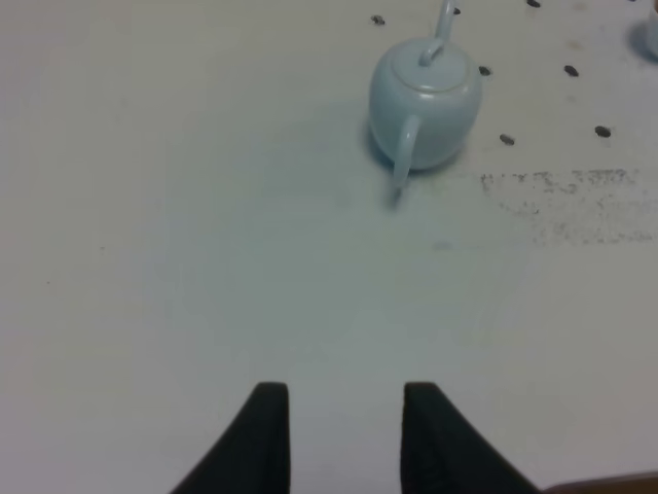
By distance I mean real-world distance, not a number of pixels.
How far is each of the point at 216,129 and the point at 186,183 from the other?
0.05 metres

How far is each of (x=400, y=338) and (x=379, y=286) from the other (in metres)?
0.03

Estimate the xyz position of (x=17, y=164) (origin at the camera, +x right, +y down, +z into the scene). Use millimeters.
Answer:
(-200, -52, 407)

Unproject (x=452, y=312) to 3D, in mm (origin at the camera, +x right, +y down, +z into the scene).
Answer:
(70, 39, 355)

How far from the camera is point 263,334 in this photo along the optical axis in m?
0.35

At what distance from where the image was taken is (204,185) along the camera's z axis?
401mm

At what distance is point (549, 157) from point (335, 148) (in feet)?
0.47

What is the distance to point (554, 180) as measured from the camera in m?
0.41

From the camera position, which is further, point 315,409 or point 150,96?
point 150,96

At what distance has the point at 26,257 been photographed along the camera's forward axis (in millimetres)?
370

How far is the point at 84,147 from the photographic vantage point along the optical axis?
416 millimetres

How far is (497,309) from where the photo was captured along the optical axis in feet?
1.17

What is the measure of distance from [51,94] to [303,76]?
177 mm

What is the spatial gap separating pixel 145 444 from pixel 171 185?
0.16 meters

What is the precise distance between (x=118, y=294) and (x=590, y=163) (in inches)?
12.12

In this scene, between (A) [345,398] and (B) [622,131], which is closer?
(A) [345,398]

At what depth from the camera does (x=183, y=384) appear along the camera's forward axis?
1.085 feet

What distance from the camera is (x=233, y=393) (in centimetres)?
32.8

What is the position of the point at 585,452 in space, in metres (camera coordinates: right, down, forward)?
(0.128, 0.104, 0.315)

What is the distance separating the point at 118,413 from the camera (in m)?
0.32

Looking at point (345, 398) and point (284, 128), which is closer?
point (345, 398)
